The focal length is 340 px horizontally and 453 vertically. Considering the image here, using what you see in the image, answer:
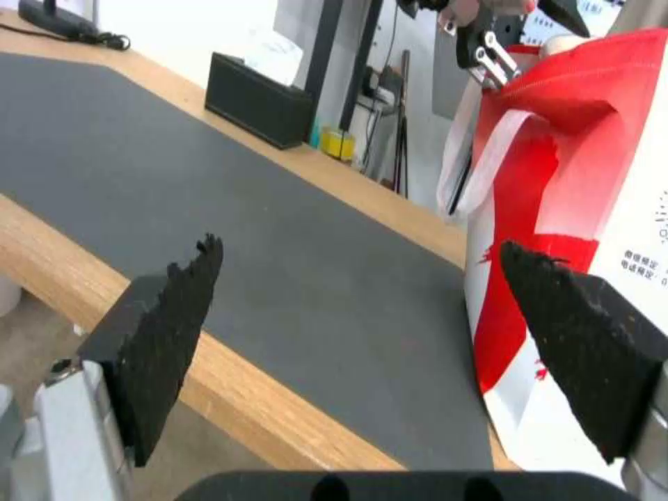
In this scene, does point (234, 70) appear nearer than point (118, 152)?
No

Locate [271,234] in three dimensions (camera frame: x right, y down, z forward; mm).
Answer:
(-84, -17, 453)

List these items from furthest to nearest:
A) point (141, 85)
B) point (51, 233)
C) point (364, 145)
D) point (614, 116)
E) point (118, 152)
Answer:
point (364, 145) > point (141, 85) > point (118, 152) > point (51, 233) > point (614, 116)

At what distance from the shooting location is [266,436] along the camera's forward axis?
10.10 inches

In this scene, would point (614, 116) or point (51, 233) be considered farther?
point (51, 233)

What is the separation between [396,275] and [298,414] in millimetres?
265

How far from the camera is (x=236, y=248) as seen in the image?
1.313ft

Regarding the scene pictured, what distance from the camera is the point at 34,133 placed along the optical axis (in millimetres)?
416

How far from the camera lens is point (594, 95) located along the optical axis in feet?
0.810

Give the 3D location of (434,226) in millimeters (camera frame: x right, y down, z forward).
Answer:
(218, -39, 729)

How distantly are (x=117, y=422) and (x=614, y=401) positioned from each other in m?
0.119

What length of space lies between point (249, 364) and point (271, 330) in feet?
0.136

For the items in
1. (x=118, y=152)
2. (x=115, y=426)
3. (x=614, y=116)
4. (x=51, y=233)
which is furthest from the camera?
(x=118, y=152)

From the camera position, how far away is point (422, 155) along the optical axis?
109.59 inches

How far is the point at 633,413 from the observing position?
0.078 meters

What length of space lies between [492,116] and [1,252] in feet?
1.568

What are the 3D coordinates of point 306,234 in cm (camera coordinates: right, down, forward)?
(-4.0, -1.8, 48.9)

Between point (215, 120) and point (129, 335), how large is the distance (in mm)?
749

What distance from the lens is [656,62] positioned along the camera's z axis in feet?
0.731

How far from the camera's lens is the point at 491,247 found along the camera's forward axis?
1.108ft

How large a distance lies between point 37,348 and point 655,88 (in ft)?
5.069

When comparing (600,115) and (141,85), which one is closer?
(600,115)

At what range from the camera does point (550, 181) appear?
28.0cm
